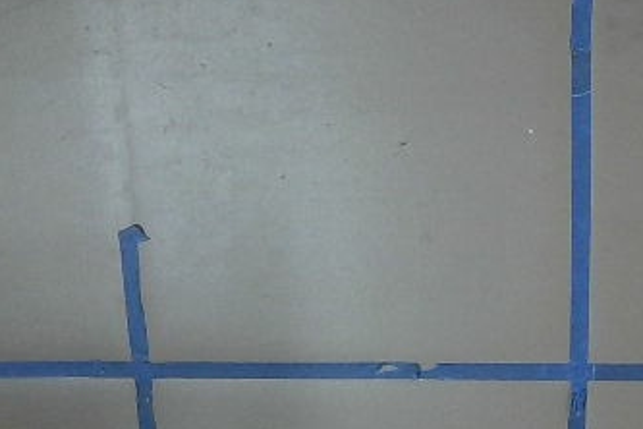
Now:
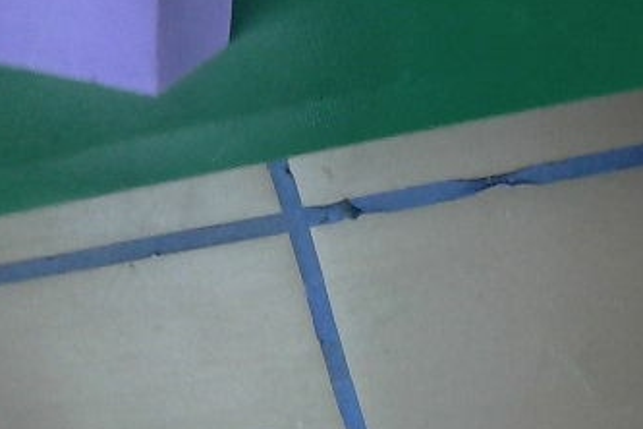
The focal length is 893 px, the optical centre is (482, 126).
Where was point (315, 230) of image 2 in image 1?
out of view
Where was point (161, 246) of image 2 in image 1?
out of view
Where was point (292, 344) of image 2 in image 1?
[546, 48]
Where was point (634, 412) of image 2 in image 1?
out of view
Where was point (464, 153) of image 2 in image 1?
out of view
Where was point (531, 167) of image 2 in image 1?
out of view
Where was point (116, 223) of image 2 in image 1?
out of view
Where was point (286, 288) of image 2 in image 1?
out of view
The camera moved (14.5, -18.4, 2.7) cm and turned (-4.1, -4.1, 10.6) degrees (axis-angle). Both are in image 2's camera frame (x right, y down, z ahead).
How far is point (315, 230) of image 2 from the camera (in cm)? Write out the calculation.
Same point in image 1: out of view, so can't triangulate
Depth ≈ 40.7 cm
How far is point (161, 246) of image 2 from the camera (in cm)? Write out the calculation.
Same point in image 1: out of view, so can't triangulate
Depth ≈ 41.4 cm
